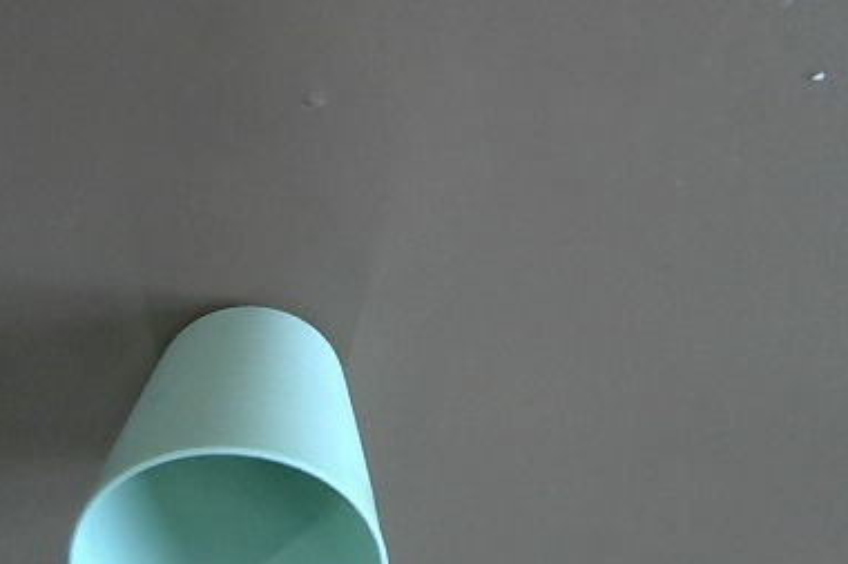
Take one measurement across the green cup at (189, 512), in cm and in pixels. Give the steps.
Actual span ~ 7.3 cm
Edges: (69, 541), (366, 470)
Apparent span = sqrt((366 - 69)**2 + (541 - 470)**2) = 305 px
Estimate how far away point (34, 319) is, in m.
0.31
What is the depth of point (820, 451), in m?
0.35
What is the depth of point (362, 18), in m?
0.28
